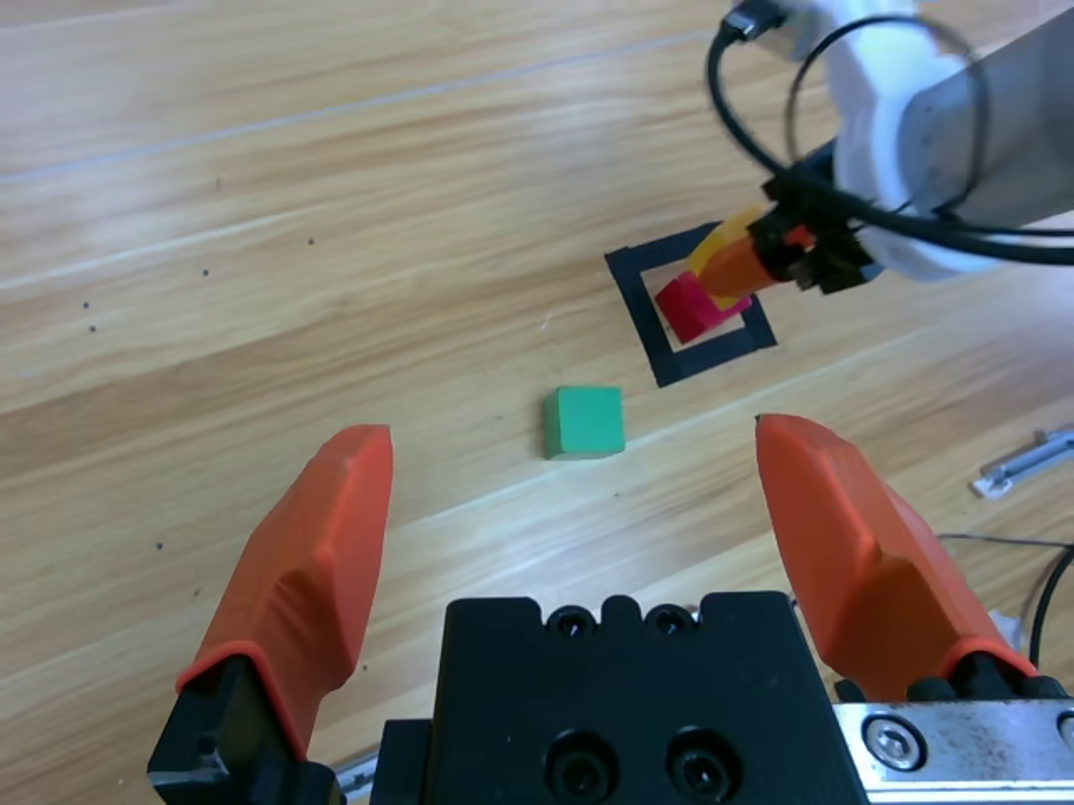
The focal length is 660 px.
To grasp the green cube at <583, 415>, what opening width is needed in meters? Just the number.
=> 0.050
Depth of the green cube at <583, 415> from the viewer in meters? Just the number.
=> 0.399
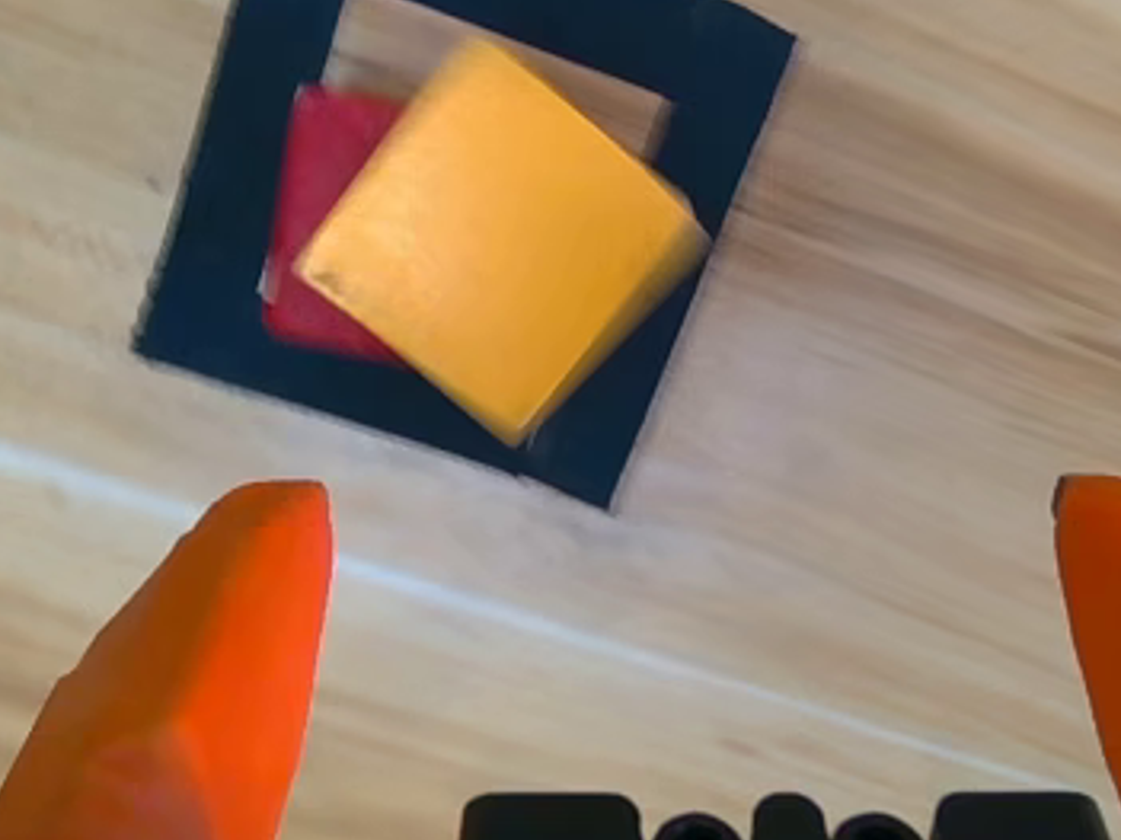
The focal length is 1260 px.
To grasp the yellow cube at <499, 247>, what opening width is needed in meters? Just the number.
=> 0.041
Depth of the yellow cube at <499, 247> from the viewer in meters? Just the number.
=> 0.168
